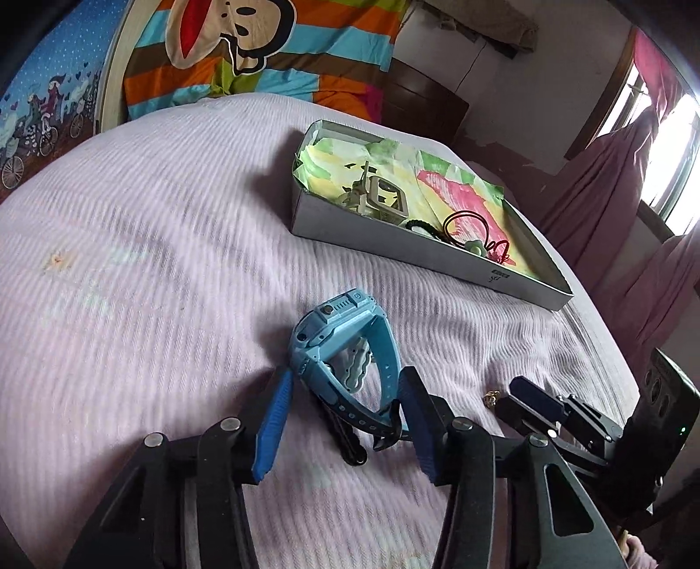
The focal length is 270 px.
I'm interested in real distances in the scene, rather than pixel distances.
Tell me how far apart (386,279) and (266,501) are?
0.155 metres

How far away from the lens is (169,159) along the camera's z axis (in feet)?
0.445

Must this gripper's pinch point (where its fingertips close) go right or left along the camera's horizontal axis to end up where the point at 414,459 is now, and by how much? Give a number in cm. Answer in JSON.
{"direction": "right", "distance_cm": 3.7}

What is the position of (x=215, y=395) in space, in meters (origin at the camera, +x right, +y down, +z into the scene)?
(-0.050, 0.034, 0.090)

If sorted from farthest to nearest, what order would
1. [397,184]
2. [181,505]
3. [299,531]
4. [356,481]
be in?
[397,184]
[356,481]
[299,531]
[181,505]

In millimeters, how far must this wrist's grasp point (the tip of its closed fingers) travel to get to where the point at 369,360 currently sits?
18

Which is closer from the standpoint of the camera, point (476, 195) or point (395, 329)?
point (395, 329)

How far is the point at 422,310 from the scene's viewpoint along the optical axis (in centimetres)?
18.7

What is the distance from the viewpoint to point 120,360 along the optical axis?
7.0 centimetres

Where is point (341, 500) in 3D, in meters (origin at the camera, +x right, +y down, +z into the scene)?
(-0.002, 0.078, 0.088)

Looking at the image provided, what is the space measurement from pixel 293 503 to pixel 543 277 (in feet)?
1.274

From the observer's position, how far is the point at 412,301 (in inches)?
7.39

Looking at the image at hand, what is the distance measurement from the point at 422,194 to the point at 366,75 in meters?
1.238

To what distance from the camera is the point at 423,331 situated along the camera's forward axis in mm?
185

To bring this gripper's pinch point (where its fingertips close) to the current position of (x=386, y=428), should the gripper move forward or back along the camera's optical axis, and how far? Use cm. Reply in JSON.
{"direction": "back", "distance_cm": 2.4}

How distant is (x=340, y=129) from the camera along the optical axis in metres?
0.320

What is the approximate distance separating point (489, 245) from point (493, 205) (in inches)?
5.73

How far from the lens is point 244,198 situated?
0.528ft

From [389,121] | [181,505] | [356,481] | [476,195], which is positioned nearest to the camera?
[181,505]

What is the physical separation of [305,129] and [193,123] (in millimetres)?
187

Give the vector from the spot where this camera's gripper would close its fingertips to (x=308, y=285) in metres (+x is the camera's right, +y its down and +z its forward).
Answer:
(-0.022, -0.047, 0.029)

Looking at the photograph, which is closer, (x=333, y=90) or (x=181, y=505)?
(x=181, y=505)

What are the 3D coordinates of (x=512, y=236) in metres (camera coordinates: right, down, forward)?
(0.264, -0.110, 0.358)

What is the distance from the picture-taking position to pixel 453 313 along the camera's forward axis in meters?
0.192

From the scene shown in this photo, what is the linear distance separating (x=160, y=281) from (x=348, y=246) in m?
0.129

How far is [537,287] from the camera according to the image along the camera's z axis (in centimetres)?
22.7

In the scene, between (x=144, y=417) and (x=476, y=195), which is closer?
(x=144, y=417)
